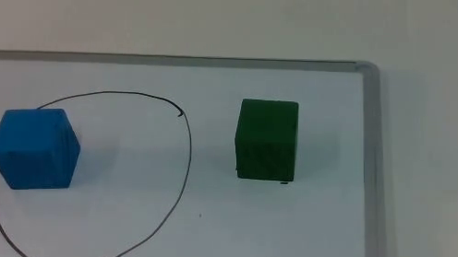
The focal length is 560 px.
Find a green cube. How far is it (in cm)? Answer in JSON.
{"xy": [268, 122], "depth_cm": 46.1}
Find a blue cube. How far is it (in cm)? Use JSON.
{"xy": [34, 148], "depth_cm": 44.5}
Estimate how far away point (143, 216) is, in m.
0.463
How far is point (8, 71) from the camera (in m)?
0.594
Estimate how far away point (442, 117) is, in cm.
53.5
